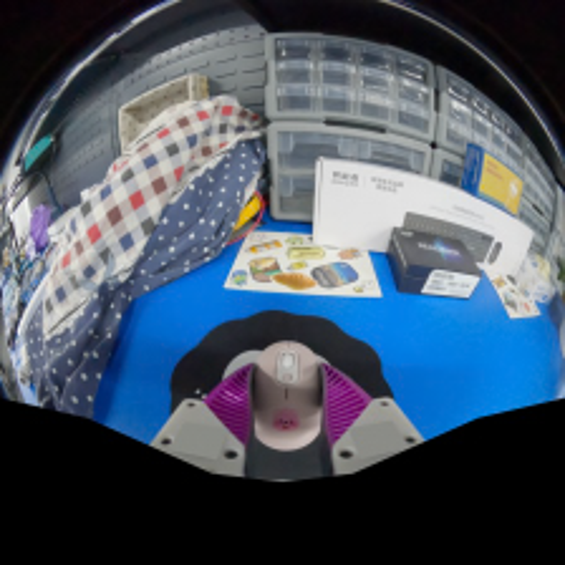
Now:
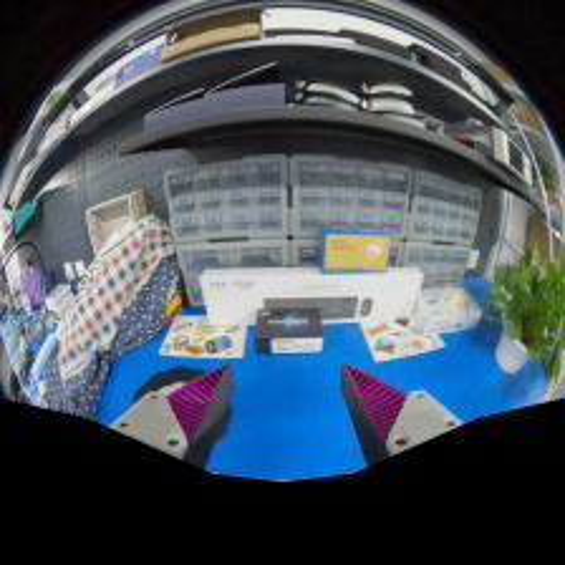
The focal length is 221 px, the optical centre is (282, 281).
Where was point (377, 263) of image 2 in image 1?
[513, 204]
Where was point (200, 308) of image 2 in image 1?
[289, 224]
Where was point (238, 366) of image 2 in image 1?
[378, 310]
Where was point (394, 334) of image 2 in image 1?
[512, 291]
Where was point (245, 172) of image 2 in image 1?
[386, 57]
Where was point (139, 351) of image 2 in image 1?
[185, 284]
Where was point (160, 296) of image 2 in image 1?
[235, 189]
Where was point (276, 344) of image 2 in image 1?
[432, 278]
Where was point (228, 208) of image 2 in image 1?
[359, 87]
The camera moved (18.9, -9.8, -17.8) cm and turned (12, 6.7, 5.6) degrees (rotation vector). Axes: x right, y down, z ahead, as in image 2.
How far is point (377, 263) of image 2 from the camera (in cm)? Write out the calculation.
Same point in image 1: (513, 204)
Lens distortion: too large to triangulate
Depth ≈ 45.6 cm
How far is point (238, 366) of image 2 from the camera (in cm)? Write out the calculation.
Same point in image 1: (378, 310)
Lens distortion: too large to triangulate
Depth ≈ 43.4 cm
